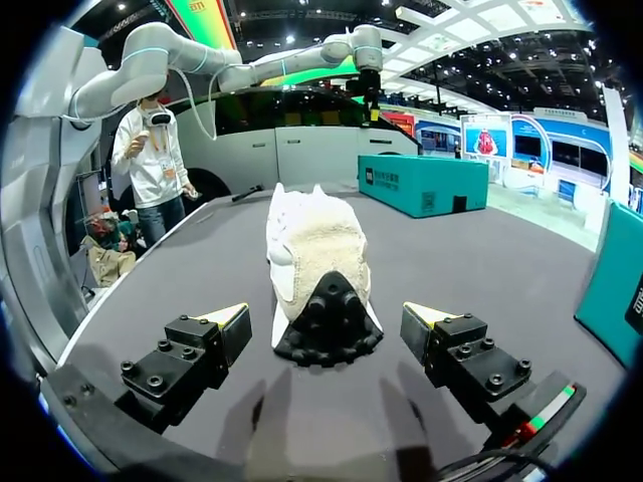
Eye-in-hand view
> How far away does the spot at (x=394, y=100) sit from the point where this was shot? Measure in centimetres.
Somewhere near 540.7cm.
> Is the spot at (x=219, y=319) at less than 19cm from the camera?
Yep
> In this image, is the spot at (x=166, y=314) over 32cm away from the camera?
Nope
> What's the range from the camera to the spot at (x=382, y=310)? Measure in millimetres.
Estimated at 199mm.
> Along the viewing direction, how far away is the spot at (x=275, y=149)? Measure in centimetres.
The spot at (x=275, y=149) sits about 239.0cm away.
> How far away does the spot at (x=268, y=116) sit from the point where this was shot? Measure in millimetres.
About 2324mm from the camera.
